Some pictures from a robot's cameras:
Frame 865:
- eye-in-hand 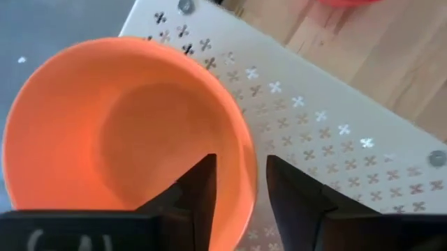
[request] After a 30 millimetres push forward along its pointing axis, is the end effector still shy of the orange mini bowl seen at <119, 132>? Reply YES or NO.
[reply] YES
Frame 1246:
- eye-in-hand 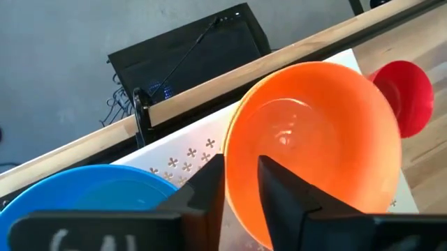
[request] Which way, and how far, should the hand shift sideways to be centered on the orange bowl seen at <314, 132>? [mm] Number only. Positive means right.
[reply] +61
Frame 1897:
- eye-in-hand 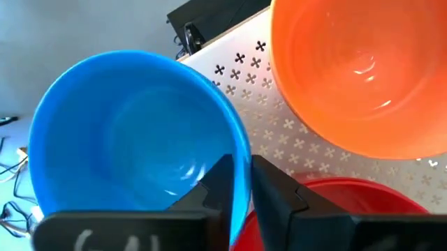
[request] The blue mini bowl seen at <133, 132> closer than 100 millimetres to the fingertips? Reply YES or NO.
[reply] YES
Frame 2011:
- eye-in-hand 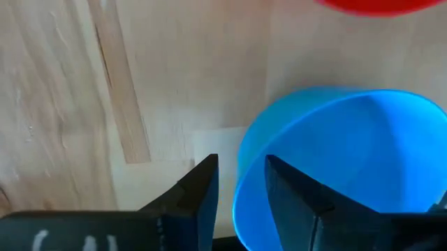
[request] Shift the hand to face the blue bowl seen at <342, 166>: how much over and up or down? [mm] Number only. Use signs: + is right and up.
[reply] (+76, -29)
